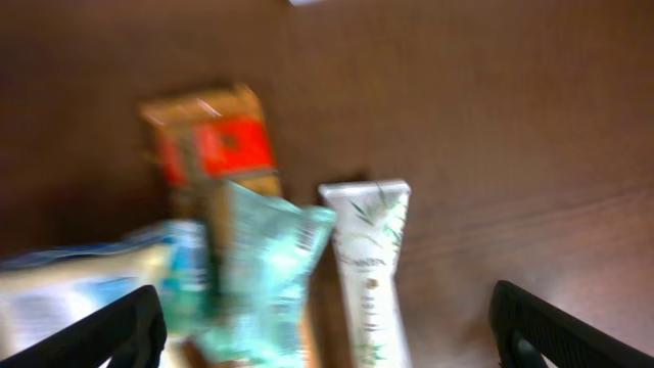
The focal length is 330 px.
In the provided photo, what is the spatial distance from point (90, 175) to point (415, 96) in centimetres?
31.0

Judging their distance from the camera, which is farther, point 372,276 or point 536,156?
point 536,156

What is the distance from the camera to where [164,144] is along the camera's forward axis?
0.27 metres

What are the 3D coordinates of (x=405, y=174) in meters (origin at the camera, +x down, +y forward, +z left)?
(-0.011, 0.331, -0.077)

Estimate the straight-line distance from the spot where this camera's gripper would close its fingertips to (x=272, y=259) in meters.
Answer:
0.14

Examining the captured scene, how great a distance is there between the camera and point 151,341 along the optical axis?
91 mm

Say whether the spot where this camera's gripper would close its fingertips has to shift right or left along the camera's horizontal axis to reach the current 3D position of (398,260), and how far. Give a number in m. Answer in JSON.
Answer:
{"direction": "right", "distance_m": 0.069}

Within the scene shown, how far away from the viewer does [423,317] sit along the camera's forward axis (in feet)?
1.04

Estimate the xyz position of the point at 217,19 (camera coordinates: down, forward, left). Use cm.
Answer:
(-15.7, 31.2, 10.5)

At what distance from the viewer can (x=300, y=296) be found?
24.5cm

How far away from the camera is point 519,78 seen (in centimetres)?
37.1

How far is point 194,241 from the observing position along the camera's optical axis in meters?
0.24

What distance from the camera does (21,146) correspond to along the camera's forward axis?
10.65 inches

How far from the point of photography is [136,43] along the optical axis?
0.971ft

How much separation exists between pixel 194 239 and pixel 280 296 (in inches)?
2.89

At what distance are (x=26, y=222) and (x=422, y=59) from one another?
39.0cm

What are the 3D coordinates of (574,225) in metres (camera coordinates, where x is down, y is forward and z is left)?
(0.044, 0.362, -0.272)

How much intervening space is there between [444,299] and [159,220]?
27.4 cm

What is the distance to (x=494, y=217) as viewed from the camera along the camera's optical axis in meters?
0.34

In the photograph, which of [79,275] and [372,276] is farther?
[372,276]

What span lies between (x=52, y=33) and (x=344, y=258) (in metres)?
0.32

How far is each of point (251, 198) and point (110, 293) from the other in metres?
0.11

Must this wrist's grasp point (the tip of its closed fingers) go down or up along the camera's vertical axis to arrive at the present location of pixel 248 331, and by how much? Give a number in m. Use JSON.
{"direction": "down", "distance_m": 0.059}

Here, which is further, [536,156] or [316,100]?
[536,156]

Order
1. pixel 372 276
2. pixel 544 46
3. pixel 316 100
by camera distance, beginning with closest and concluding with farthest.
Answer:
pixel 372 276, pixel 316 100, pixel 544 46

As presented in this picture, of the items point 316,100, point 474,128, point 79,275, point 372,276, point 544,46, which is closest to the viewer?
point 79,275

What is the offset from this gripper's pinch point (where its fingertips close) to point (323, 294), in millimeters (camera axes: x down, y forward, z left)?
(67, 208, 3)
